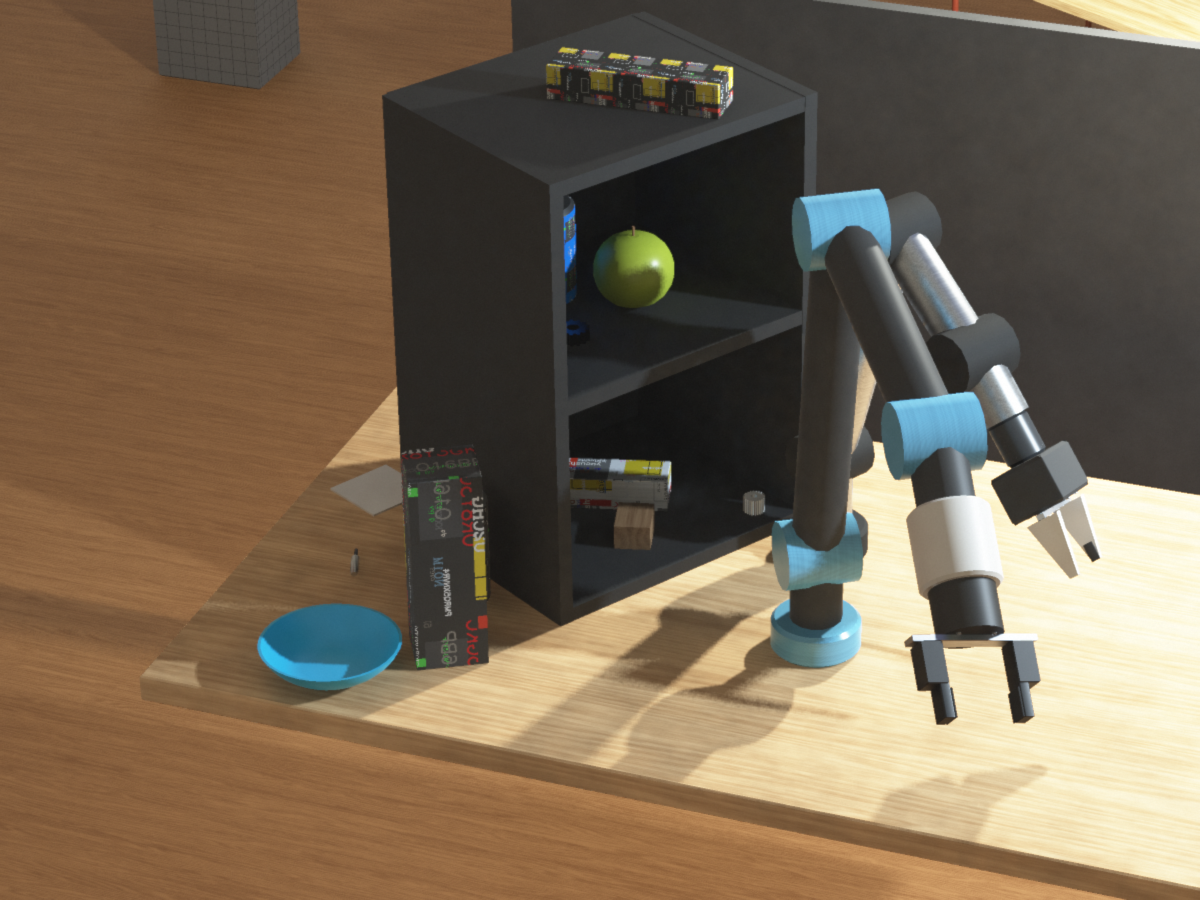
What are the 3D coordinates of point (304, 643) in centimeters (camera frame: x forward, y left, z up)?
(357.1, 29.8, -19.5)

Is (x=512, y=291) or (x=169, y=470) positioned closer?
(x=512, y=291)

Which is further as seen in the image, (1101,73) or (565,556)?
(1101,73)

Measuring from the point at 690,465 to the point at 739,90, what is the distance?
48.9 centimetres

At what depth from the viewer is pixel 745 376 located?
3770 millimetres

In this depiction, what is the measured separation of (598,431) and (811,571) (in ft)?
1.68

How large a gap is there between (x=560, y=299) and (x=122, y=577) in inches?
68.13

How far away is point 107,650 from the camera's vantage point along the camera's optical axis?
4.84 meters

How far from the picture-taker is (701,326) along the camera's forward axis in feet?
11.89

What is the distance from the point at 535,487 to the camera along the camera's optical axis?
11.676 feet

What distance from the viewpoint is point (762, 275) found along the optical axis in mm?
3688

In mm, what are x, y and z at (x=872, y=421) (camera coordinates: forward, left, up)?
(4336, -334, 35)

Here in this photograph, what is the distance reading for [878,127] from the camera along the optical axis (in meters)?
4.14

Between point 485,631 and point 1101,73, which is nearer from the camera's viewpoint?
point 485,631

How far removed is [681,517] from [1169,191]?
0.73 m

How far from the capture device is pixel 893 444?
121.62 inches

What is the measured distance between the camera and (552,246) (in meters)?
3.40
